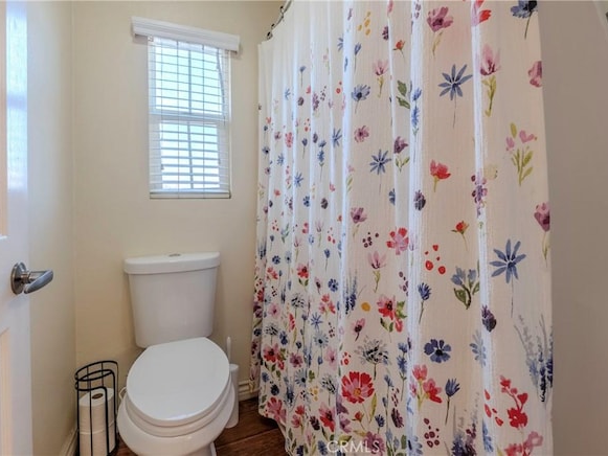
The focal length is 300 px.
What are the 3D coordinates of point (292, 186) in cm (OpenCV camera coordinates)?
(-5, -18, 128)

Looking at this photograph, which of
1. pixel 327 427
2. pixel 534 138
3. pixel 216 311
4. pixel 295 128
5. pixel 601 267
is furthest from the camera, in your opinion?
pixel 216 311

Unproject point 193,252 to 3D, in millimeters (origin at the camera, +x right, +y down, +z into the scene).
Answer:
(-575, 127, 1543)

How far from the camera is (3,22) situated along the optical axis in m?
0.56

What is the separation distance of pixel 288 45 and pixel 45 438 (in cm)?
178

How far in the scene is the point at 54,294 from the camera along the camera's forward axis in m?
1.11

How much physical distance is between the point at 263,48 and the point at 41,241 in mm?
1348

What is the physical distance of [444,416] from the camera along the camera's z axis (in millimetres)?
641

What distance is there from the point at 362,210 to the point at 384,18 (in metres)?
0.49

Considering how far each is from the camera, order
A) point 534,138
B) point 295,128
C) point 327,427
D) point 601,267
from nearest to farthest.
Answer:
point 534,138 → point 601,267 → point 327,427 → point 295,128

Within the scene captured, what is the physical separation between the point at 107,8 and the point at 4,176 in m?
1.27

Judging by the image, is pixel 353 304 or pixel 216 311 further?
pixel 216 311

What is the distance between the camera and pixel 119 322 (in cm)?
144

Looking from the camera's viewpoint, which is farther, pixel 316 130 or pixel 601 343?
pixel 316 130

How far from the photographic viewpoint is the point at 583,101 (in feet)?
2.17

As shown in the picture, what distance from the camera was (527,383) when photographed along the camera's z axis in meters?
0.53

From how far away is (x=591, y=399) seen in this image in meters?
0.68

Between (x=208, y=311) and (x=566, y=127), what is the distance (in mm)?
1454

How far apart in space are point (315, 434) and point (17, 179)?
3.75 ft

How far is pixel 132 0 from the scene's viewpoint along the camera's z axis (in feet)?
4.63

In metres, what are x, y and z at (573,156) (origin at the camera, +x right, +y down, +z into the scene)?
(0.58, -0.15, 0.67)

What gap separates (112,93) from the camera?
54.9 inches
